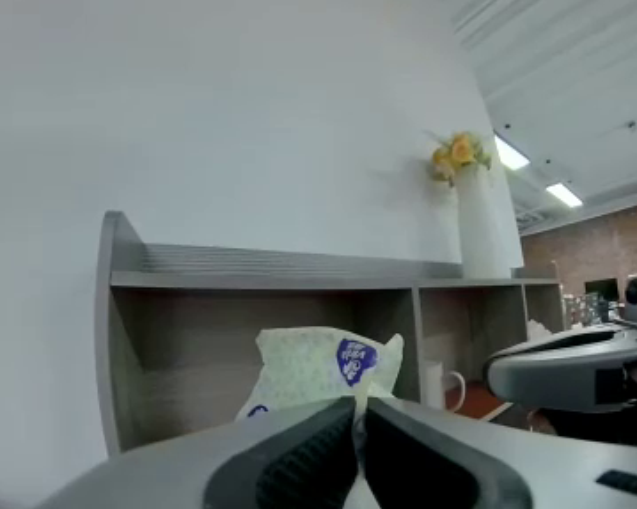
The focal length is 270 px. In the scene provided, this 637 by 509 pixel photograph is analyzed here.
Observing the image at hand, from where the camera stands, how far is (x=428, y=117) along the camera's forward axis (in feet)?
2.052

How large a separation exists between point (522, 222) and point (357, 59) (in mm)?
4837

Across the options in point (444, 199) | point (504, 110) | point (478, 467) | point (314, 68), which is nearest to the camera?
point (478, 467)

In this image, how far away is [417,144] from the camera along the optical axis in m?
0.576

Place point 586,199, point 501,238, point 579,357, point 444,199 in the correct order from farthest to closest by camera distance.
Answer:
point 586,199 > point 444,199 > point 501,238 > point 579,357

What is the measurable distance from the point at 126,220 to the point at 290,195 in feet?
0.766

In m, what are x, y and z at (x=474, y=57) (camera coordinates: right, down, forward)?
(1.069, -1.449, 1.490)

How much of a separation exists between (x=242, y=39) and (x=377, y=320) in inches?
21.95

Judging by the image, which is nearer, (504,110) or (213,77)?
(213,77)

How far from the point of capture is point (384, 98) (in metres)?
0.563

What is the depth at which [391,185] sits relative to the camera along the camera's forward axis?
507 mm

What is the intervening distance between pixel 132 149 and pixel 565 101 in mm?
2961

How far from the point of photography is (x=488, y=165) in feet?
1.542

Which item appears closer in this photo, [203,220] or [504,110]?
[203,220]

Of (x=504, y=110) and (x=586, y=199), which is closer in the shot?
(x=504, y=110)

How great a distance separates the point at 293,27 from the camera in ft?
1.636

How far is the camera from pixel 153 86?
352 millimetres

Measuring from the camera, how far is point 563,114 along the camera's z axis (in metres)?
1.739

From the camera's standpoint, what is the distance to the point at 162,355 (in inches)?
11.49

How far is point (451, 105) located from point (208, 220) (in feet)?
2.536

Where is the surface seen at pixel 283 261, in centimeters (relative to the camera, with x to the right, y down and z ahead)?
(-4.9, 1.0, 36.9)

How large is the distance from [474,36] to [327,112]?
177.1 centimetres

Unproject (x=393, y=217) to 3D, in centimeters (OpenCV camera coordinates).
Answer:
(14.0, -7.2, 49.0)
